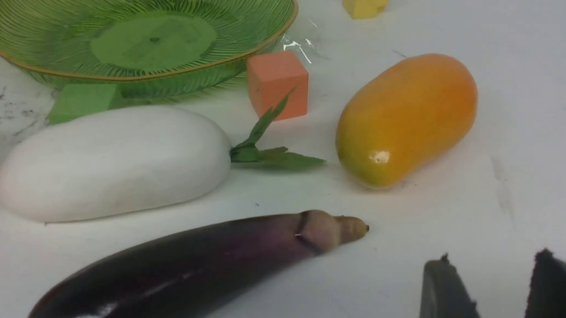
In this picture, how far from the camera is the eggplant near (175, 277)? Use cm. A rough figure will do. roughly 21 centimetres
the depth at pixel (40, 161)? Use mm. roughly 260 millimetres
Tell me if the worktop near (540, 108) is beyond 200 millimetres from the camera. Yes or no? yes
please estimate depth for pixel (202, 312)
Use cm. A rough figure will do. roughly 22 centimetres
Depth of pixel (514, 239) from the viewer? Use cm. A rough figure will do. roughly 27 centimetres
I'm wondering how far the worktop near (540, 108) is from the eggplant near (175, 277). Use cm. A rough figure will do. roughly 30 centimetres
